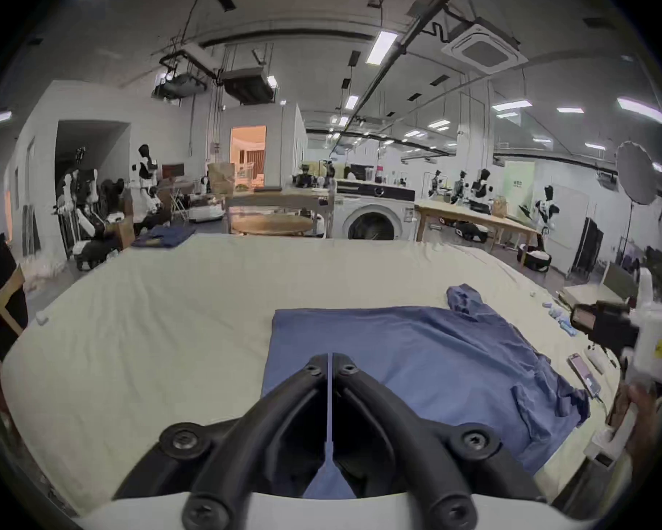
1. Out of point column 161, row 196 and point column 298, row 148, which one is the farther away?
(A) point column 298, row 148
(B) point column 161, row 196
A
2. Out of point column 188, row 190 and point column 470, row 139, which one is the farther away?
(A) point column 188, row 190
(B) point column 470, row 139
B
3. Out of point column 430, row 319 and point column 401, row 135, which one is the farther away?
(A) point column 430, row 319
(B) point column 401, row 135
B
